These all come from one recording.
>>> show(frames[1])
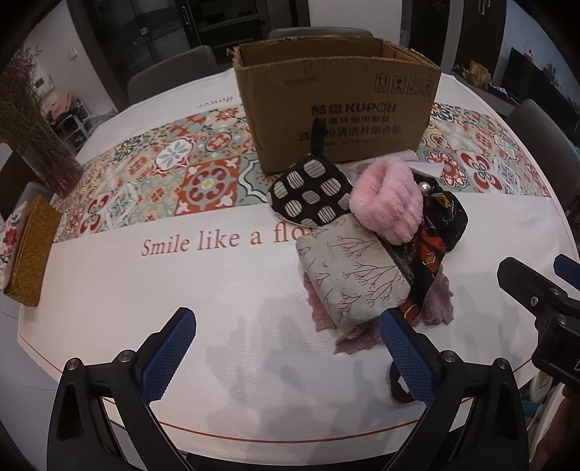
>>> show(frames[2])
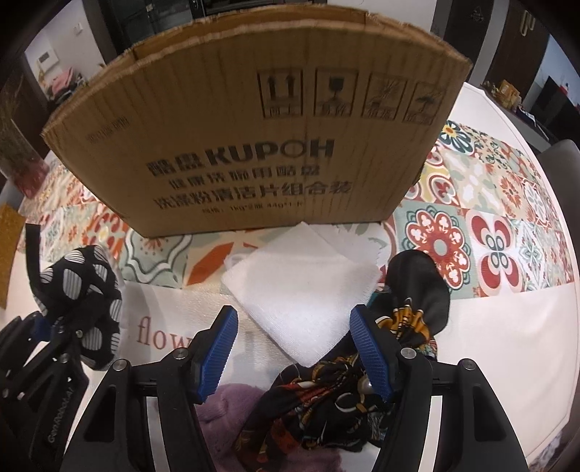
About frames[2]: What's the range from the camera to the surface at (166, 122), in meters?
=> Roughly 0.077 metres from the viewpoint.
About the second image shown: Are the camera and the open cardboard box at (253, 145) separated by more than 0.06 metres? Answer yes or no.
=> yes
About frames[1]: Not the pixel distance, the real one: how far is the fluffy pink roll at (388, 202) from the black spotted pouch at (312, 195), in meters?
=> That's roughly 0.080 metres.
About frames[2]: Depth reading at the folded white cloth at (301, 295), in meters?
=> About 0.149 metres.
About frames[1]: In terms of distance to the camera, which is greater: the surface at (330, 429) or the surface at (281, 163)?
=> It would be the surface at (281, 163).
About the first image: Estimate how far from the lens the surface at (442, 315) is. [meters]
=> That's 0.180 metres.
